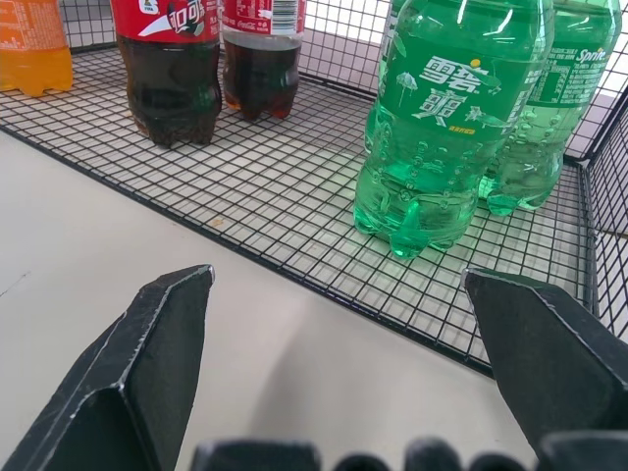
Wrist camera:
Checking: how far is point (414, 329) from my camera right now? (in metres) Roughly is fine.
approx. 0.17 metres
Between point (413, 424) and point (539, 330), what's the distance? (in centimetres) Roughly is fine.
approx. 8 centimetres
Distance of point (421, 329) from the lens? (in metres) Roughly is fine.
approx. 0.17 metres
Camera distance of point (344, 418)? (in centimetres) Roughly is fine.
approx. 14 centimetres
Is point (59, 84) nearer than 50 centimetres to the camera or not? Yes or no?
yes
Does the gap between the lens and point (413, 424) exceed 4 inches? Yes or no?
yes
